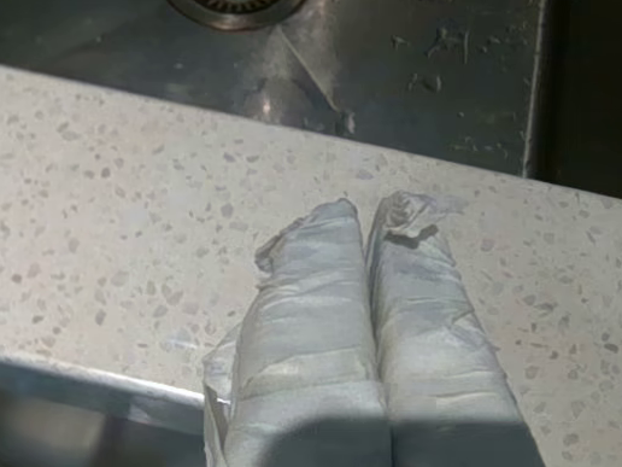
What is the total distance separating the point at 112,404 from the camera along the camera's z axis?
0.249m

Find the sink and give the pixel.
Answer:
[356, 23]

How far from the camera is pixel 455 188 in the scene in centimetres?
26.6

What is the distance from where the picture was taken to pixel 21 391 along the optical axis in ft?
0.853

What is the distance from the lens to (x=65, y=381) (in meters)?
0.237

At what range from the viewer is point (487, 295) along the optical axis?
0.248m
